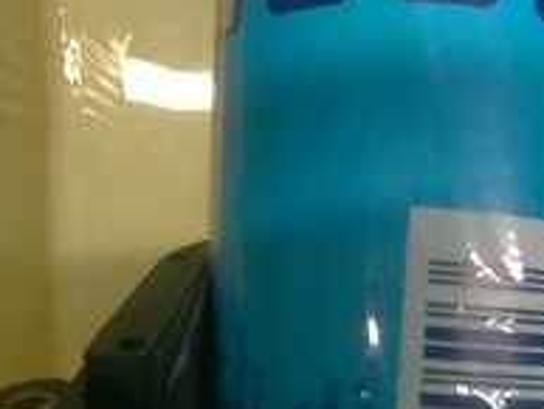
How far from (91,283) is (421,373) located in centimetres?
20.5

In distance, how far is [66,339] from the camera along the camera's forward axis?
0.250m

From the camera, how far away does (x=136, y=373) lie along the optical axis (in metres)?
0.070

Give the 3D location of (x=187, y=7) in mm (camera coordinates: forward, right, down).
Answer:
(245, -31, -76)

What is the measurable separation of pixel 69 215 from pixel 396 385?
205mm

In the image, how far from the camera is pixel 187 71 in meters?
0.247

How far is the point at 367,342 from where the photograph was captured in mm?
66

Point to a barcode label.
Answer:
(500, 399)

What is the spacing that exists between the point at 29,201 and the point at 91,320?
0.052 meters

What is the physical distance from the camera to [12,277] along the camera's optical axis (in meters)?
0.228

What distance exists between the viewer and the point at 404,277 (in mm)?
66

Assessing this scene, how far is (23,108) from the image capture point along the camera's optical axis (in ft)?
0.761

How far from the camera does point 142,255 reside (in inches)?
9.84

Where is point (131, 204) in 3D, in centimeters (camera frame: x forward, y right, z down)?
(24.9, -5.4, 0.0)
